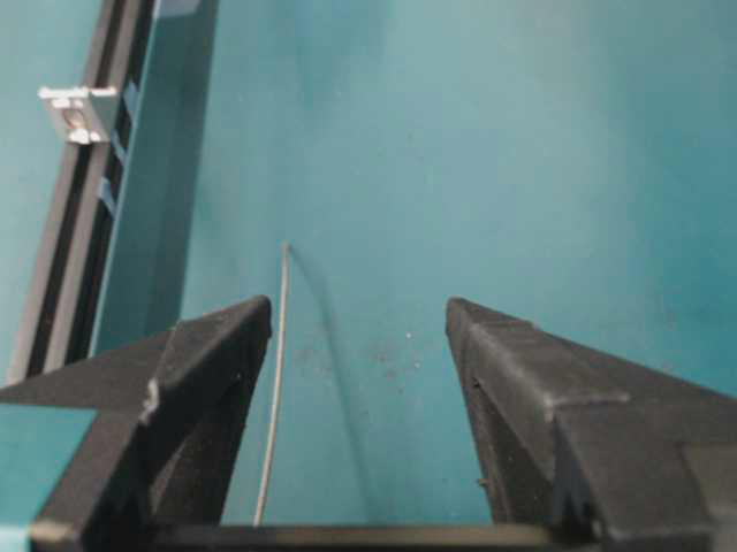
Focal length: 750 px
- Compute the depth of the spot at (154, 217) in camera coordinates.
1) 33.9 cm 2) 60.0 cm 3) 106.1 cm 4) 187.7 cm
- 1)
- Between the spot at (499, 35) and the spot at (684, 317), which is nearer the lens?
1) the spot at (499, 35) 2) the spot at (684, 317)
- 2)
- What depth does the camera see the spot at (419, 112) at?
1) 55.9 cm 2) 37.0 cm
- 2)
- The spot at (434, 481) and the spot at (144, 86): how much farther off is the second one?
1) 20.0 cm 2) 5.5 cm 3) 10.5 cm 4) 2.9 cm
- 3)
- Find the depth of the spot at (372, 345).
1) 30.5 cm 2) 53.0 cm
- 1)
